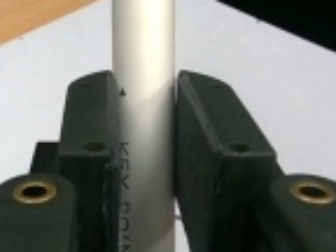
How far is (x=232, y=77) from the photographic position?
1.388 ft

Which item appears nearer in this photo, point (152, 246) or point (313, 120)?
point (152, 246)

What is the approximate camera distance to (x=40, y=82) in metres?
0.370

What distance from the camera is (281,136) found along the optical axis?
1.231 feet

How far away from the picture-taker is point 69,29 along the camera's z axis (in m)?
0.436

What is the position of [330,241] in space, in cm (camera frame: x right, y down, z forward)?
(2.1, 1.5, 6.7)

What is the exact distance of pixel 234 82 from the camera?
418 millimetres

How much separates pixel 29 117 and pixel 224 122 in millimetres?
272

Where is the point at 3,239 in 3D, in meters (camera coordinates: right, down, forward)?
(-0.021, 0.014, 0.062)

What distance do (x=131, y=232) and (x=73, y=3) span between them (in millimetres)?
440

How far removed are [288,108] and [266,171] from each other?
0.334 meters

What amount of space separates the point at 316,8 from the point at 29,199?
2.535 ft

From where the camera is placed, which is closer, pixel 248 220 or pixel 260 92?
pixel 248 220

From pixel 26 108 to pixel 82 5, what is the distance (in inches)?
7.65

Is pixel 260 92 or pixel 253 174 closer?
pixel 253 174

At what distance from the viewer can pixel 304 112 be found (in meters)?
0.404

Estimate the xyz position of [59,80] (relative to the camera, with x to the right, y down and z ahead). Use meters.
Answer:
(-0.082, -0.034, 0.376)

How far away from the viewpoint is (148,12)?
9.2cm

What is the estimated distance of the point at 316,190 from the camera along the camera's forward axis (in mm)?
79

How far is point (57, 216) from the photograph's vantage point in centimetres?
6.7

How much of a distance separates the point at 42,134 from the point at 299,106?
0.203m
